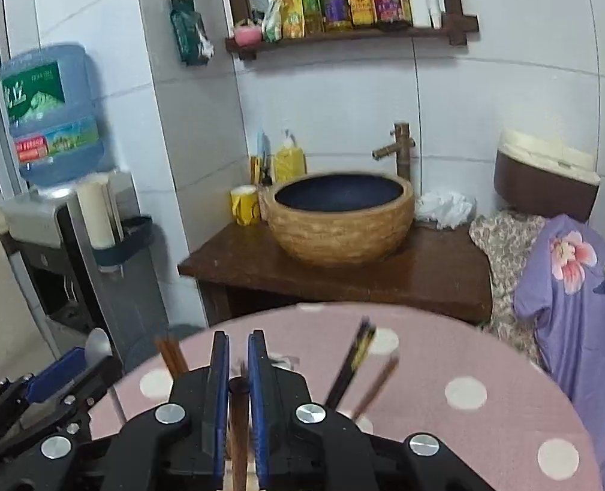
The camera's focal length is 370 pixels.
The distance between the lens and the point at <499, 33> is 32in.
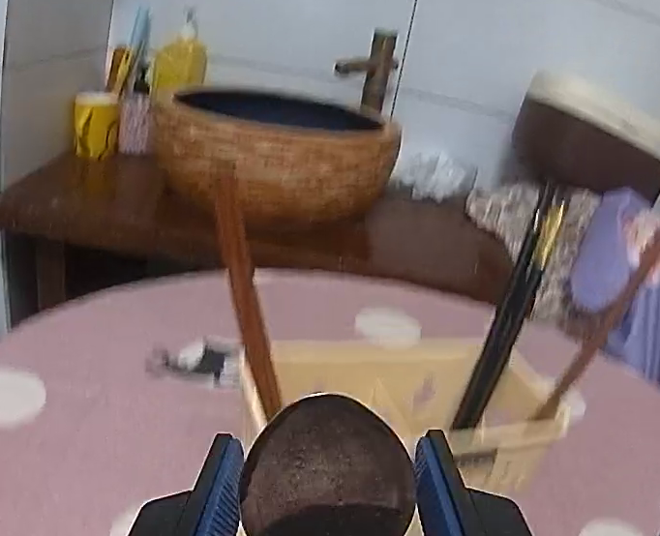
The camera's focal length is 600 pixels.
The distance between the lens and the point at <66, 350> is 19in.
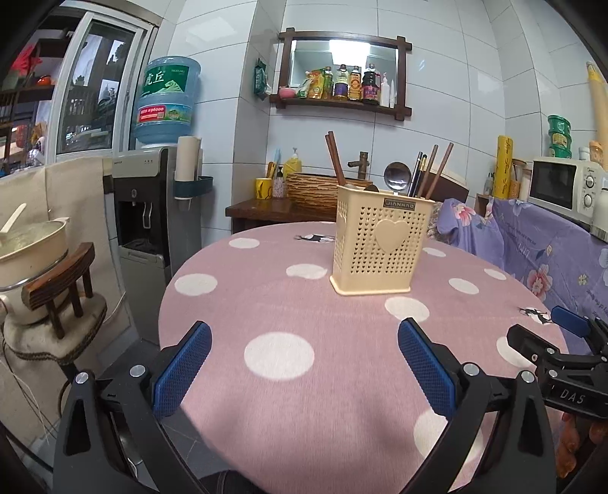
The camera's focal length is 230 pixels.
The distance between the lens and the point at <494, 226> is 34in.
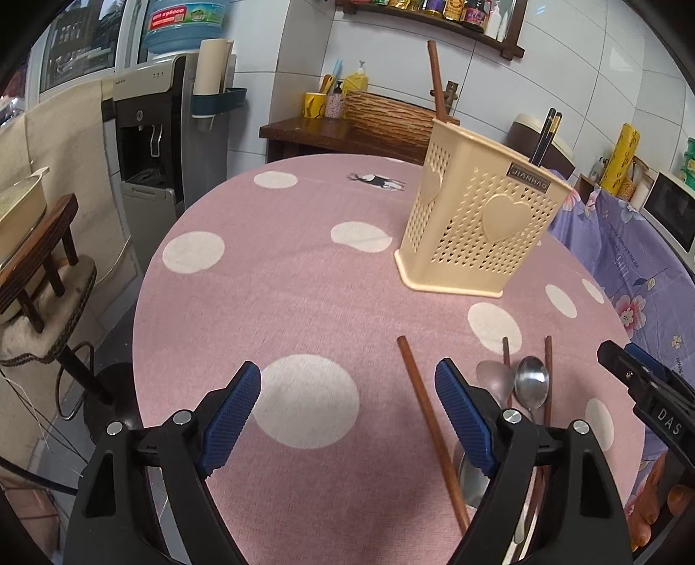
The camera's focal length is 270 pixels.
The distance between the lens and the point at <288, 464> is 5in.
